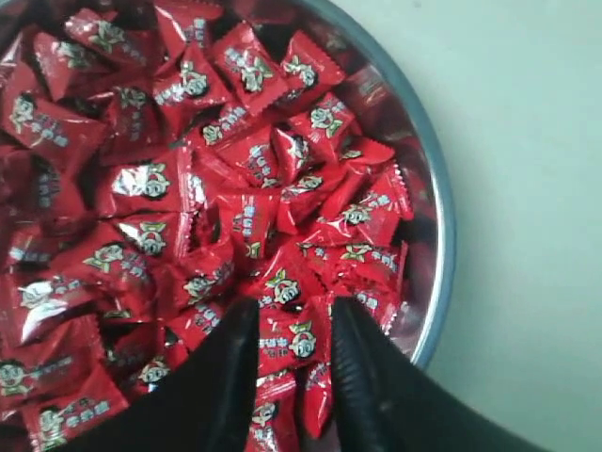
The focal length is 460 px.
to get to the red candies near [189, 169], which way does the gripper go and how far on each axis
[A] 47 mm to the right, 15 mm up and 97 mm forward [B] 47 mm to the left, 15 mm up and 97 mm forward
[B]
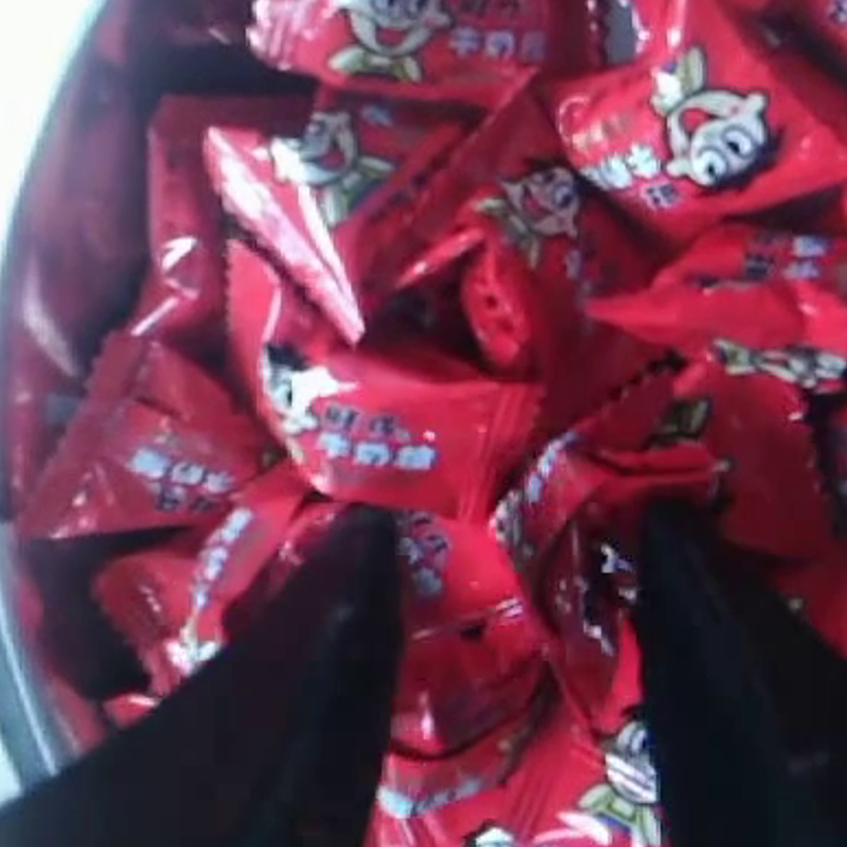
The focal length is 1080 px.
to get to the red candies near [707, 126], which way does the gripper go and how far on each axis
[A] 20 mm to the right, 49 mm down and 11 mm forward [B] 20 mm to the right, 49 mm up and 11 mm forward
[B]
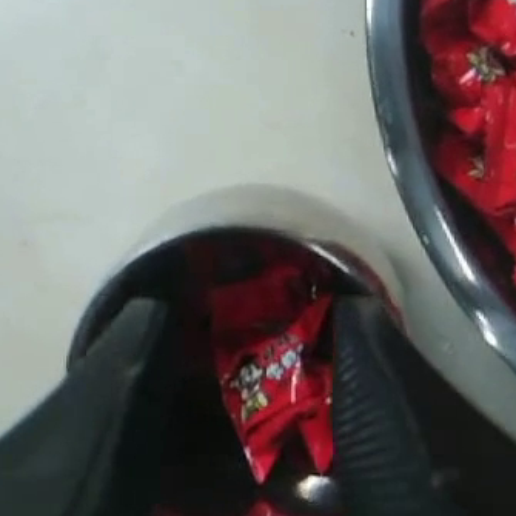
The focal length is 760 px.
to get to the bowl near [390, 45], which way does the gripper go and how far on each axis
[A] 32 mm to the right, 33 mm down and 71 mm forward [B] 32 mm to the left, 33 mm down and 71 mm forward [C] 32 mm to the left, 33 mm up and 71 mm forward [D] 32 mm to the right, 33 mm up and 71 mm forward
[D]
